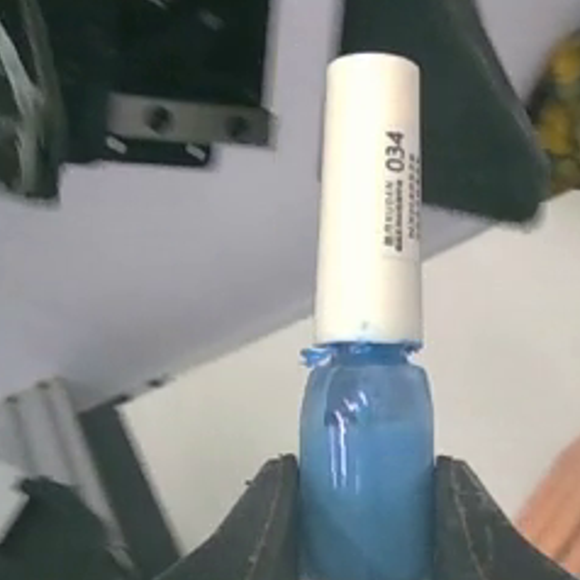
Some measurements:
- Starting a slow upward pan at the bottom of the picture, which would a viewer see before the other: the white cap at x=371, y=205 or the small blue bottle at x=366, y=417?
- the small blue bottle
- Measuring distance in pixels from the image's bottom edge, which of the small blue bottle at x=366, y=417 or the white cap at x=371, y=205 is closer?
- the small blue bottle
